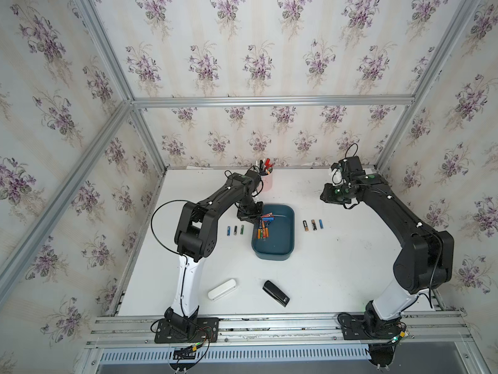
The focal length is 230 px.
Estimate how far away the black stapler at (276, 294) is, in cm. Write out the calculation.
Edge pixels: (264, 283), (287, 304)
Real span ≈ 10.4 cm
Span in the image = √((287 - 264)² + (304 - 283)²) = 31 px
Depth = focal length × real span / span in the image = 230 × 10.4 / 31 = 77.2 cm
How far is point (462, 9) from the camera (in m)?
0.730
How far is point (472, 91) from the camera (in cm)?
75.3
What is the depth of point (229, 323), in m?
0.777
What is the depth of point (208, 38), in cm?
81.3
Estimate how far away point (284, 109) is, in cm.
102.8
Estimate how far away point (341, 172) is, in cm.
72.7
